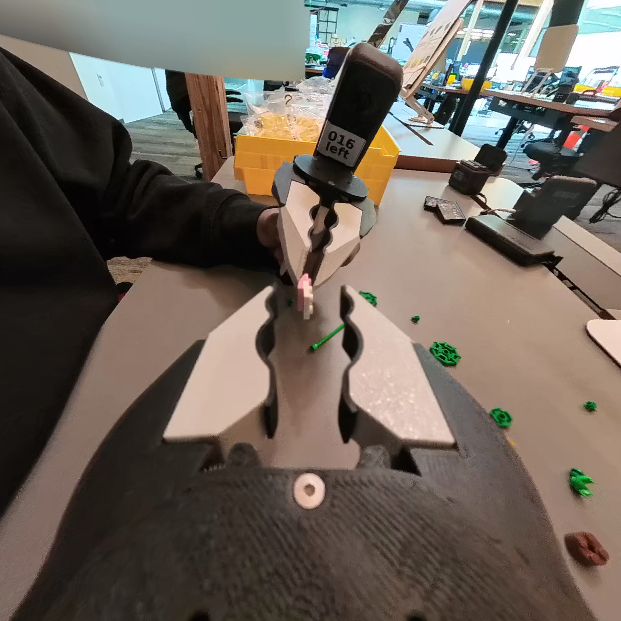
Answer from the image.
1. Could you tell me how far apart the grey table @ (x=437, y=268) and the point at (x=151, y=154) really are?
around 3.507 m
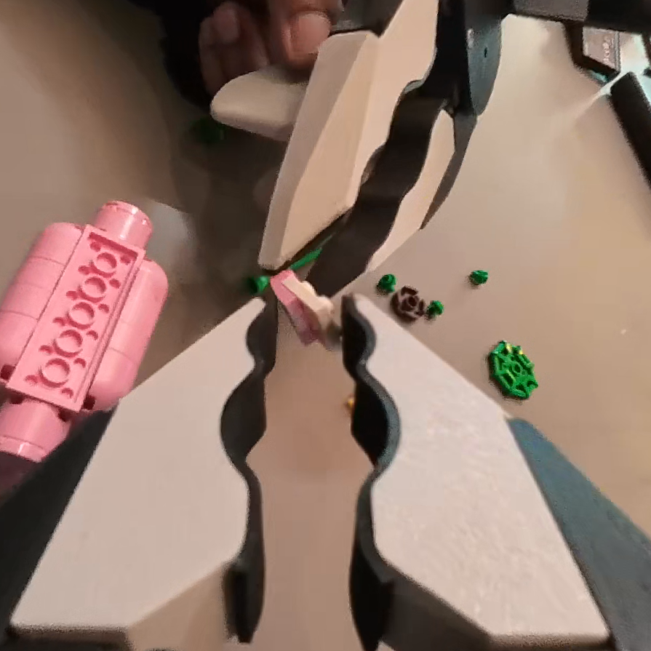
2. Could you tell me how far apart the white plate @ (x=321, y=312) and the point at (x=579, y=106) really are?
around 0.399 m
